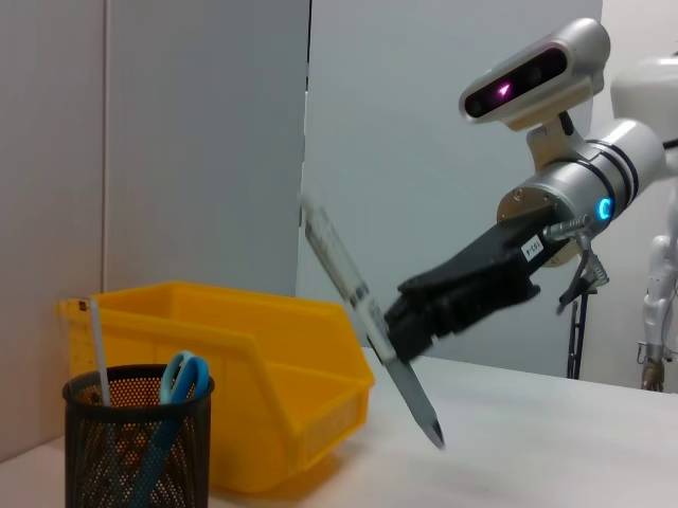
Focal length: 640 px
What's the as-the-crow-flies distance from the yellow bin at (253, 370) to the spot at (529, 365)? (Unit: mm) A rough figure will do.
about 597 millimetres

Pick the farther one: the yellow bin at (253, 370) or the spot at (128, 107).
the spot at (128, 107)

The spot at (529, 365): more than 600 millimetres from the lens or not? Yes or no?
yes

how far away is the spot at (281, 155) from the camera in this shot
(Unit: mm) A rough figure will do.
about 876 millimetres

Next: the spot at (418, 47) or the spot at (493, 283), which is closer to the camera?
the spot at (493, 283)

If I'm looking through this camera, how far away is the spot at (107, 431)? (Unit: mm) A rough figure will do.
about 334 millimetres

